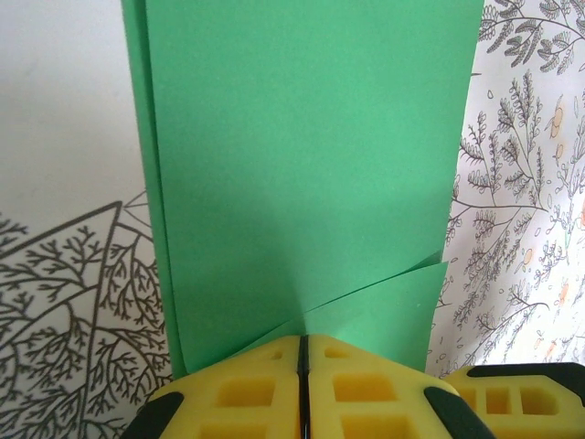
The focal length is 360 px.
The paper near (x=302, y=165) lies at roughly 81mm from the camera.
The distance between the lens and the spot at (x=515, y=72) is 130mm.
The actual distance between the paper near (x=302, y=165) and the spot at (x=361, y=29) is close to 34mm.
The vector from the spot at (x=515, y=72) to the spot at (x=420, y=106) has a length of 59mm.
